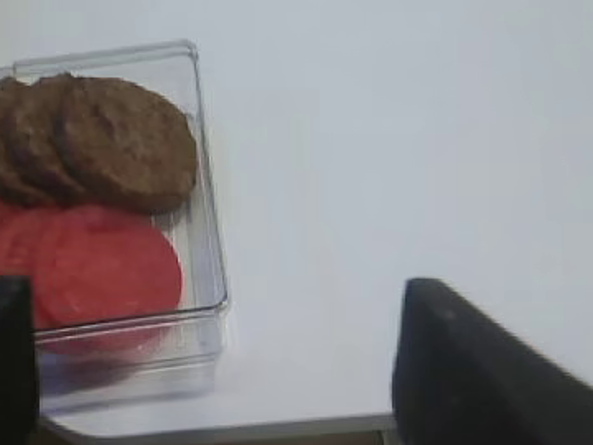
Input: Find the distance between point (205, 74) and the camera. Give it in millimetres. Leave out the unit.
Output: 538
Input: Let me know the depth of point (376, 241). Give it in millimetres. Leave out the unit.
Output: 455
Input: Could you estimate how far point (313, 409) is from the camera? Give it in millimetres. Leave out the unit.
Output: 397
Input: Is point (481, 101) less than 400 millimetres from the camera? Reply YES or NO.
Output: NO.
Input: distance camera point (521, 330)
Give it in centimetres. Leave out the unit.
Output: 42.3
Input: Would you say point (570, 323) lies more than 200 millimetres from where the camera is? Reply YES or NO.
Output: YES.
